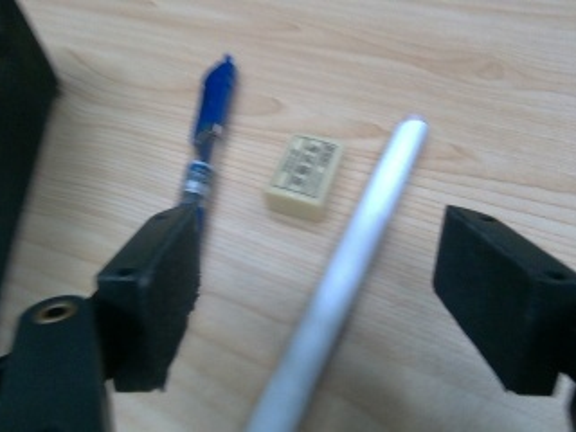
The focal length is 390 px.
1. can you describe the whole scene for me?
it's a slightly blurry view of a light wood-grain surface, with black gripper fingers coming in from the left and right. a blue pen, a small cream block with dark printing on top and a long pale rod are laid out on the surface. part of a dark object is also visible at the upper left edge.
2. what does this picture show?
a blue pen, a small cream block with dark markings and a long whitish rod lie on a light wood surface between black gripper fingers.
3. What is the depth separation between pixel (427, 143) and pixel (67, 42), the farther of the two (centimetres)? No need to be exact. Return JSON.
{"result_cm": 6}
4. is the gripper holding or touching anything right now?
no, it looks empty
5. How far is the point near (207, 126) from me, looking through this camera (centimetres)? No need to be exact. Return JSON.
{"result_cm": 17}
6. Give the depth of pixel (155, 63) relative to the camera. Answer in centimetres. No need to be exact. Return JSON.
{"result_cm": 21}
